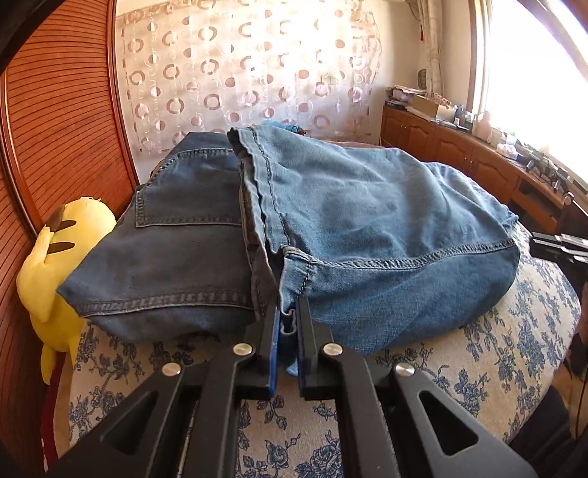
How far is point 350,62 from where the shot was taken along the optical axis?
1.556 meters

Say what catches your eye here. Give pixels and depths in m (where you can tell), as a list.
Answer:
- ribbed wooden panel [65, 125]
- yellow plush toy [54, 265]
- blue floral cover [481, 352]
- low wooden cabinet [462, 151]: 1.175 m

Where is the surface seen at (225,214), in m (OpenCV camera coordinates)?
(-0.056, -0.020, 0.185)

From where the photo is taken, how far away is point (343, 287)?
0.440 feet

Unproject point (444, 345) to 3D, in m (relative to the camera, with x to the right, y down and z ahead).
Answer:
(0.126, 0.087, 0.149)

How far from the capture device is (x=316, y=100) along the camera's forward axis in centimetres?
177.8

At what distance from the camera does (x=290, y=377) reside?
0.138 meters

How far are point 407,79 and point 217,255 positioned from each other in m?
2.554

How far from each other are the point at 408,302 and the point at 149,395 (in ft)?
0.489

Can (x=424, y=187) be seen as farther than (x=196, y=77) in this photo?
No

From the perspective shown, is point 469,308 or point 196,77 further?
point 196,77

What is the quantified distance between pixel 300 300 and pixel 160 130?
2.126 meters

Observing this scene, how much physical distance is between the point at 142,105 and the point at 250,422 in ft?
7.210

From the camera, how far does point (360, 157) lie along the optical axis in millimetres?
288

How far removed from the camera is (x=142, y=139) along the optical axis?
5.246 feet

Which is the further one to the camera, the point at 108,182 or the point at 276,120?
the point at 276,120

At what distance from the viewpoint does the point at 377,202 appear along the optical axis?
21.3 centimetres

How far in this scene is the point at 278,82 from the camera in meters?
1.625
